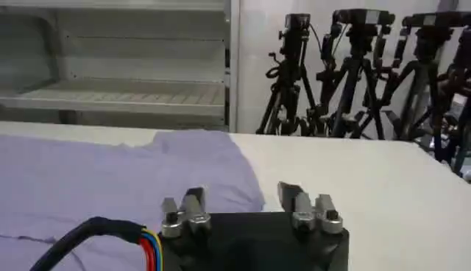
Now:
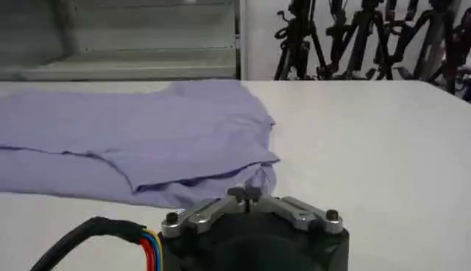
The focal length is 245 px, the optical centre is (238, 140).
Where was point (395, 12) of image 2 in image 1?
[383, 59]
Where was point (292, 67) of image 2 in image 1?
[282, 105]
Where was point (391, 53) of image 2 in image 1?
[379, 97]
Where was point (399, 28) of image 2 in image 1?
[387, 74]
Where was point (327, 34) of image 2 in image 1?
[317, 78]
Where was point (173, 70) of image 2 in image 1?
[160, 106]
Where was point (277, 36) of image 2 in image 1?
[267, 75]
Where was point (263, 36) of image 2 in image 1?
[254, 72]
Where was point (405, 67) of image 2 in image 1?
[393, 111]
